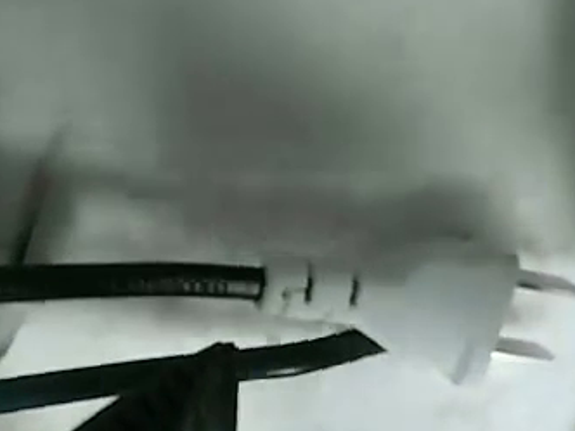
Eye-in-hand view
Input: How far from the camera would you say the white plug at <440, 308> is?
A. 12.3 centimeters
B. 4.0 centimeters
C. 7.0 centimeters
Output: A
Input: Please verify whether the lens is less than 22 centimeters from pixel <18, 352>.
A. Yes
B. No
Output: A
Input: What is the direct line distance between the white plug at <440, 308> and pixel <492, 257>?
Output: 1.2 centimeters
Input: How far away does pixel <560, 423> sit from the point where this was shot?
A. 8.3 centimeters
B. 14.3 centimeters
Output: B
